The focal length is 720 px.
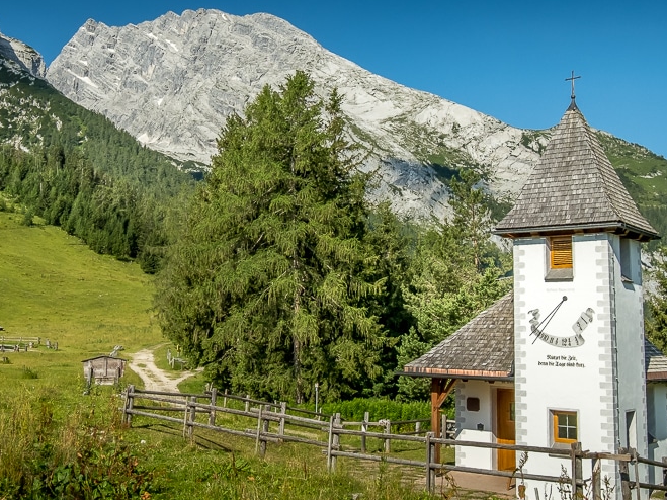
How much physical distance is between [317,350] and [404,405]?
437 centimetres

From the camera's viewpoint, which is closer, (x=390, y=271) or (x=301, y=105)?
(x=301, y=105)

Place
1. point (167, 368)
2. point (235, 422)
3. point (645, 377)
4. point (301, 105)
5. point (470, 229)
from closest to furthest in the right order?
point (645, 377) < point (235, 422) < point (301, 105) < point (167, 368) < point (470, 229)

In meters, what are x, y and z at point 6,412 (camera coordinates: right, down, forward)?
(-7.29, 3.63, 15.62)

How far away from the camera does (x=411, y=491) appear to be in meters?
12.8

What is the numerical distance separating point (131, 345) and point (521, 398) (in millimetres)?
48739

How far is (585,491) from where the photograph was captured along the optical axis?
1778cm

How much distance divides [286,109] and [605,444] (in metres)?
20.8

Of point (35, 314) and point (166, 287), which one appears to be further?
point (35, 314)

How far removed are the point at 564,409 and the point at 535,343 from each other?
1752mm

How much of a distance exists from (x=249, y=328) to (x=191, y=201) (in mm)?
9000

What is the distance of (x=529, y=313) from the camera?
1963 centimetres

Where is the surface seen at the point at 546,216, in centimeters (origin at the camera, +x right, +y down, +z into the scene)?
(569, -93, 1987)

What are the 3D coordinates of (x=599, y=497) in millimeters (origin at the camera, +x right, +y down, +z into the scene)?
(5033, 4696, 14363)

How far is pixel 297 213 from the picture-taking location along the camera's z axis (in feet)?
106

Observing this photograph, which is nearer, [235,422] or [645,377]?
[645,377]

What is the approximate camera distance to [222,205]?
32.0 metres

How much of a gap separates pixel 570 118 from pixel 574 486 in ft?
36.8

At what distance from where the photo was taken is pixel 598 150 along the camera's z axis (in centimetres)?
2127

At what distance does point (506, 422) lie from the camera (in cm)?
2173

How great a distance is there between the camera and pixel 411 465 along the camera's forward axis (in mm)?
15803

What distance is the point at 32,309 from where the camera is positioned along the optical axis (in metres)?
76.6

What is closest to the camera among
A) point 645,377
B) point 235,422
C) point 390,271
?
point 645,377
